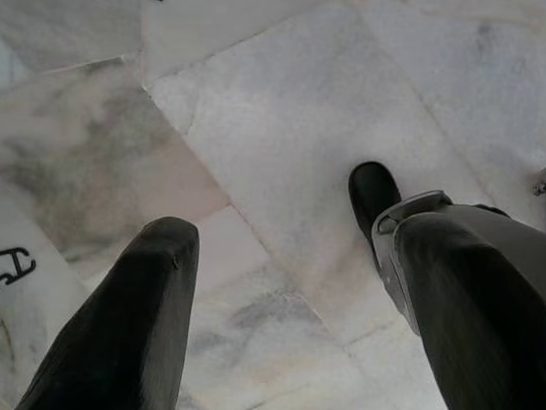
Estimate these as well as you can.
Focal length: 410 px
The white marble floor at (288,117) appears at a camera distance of 61.4 cm.
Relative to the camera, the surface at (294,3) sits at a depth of 58.8 cm.
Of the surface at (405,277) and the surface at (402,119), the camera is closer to the surface at (405,277).
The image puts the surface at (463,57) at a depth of 57.6 cm.
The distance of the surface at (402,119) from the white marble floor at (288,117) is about 16.8 cm.
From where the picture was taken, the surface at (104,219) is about 67.4 cm away.
